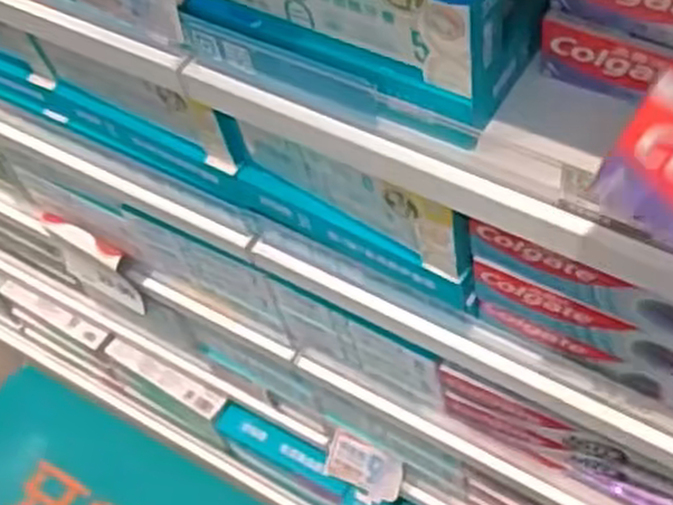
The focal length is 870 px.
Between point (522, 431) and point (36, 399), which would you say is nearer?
point (522, 431)

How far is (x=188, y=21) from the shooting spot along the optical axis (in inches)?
23.34

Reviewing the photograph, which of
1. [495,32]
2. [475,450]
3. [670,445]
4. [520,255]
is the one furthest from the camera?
[475,450]

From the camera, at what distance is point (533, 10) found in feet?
1.77

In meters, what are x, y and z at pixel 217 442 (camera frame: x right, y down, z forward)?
(-0.182, 0.294, 1.395)

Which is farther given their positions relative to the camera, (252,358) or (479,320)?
(252,358)

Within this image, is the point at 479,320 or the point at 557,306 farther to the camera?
the point at 479,320

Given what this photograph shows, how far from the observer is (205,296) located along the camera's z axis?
103.1 centimetres

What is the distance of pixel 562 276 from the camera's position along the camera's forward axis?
1.914 feet

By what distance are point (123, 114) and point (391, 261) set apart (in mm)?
287

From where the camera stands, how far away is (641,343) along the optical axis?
59.6 cm

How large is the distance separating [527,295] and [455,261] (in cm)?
5.8

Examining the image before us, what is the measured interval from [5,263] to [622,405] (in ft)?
3.79

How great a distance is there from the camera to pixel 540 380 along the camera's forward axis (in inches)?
28.50

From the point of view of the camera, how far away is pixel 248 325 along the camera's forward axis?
3.355 ft

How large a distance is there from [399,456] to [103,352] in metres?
0.57

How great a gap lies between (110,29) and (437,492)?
74.4cm

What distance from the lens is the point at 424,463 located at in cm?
109.4

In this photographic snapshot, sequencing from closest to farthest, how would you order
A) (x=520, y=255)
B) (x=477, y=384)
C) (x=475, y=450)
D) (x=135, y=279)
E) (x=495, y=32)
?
1. (x=495, y=32)
2. (x=520, y=255)
3. (x=477, y=384)
4. (x=475, y=450)
5. (x=135, y=279)

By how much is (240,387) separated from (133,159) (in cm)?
51.0

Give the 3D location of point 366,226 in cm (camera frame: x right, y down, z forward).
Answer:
(2.4, -2.1, 68.2)

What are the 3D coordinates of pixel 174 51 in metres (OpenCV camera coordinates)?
(-0.116, -0.145, 0.628)

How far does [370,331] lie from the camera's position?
2.769 ft
